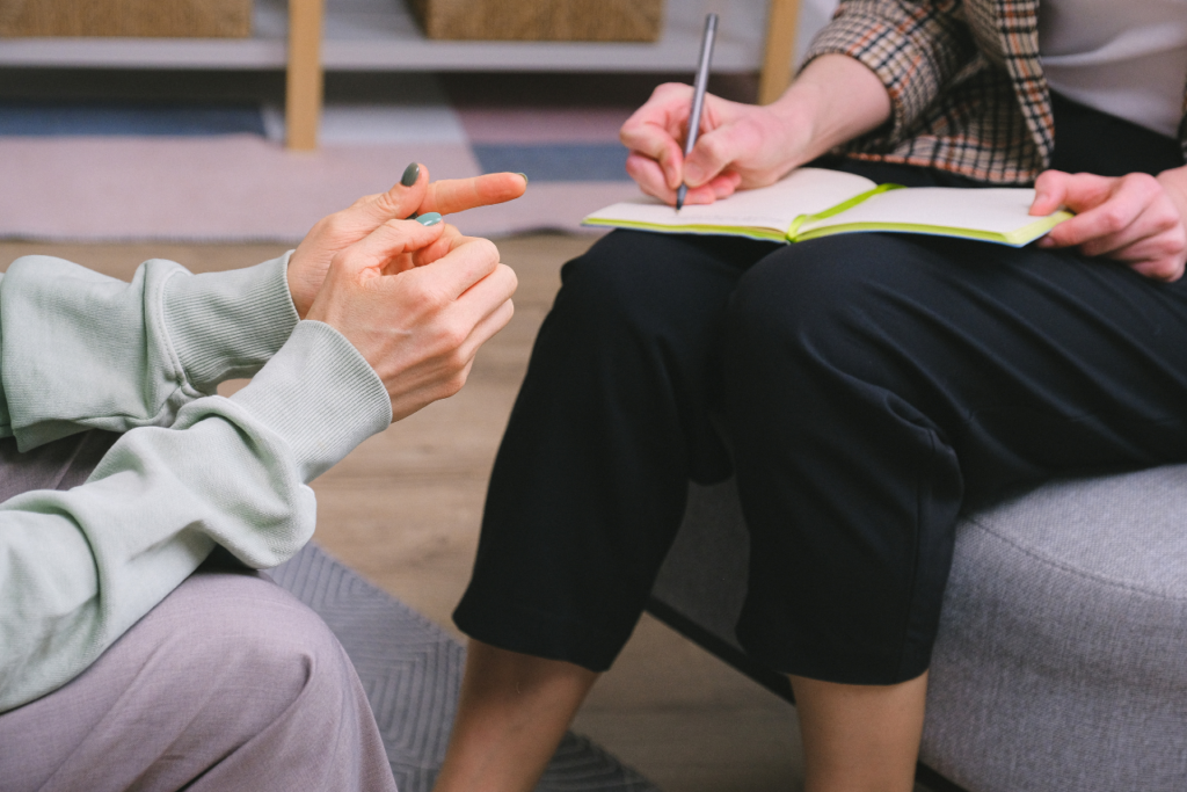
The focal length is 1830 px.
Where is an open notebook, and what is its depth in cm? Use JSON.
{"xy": [843, 210], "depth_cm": 115.0}
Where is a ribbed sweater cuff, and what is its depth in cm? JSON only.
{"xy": [318, 397], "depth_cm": 86.4}
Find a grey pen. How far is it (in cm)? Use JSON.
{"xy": [697, 97], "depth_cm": 116.2}
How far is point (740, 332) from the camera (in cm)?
104.4
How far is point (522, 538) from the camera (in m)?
1.079
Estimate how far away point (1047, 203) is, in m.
1.057
